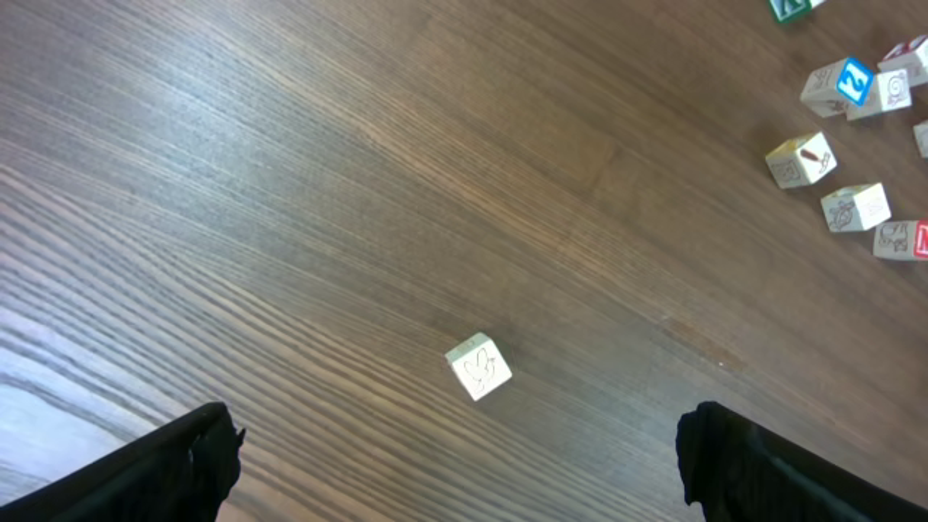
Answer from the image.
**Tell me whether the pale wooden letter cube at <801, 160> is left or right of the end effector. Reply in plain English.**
Right.

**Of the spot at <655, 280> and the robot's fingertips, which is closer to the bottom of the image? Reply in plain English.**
The robot's fingertips are closer to the bottom edge than the spot at <655, 280>.

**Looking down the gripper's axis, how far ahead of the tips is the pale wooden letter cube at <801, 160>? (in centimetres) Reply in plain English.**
28.4 cm or so.

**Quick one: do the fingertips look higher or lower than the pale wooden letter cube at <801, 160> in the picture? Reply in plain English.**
In the picture, the fingertips appear lower than the pale wooden letter cube at <801, 160>.

